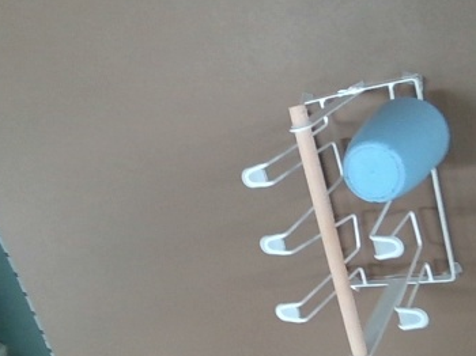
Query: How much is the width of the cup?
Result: I'd say 2.7 in.
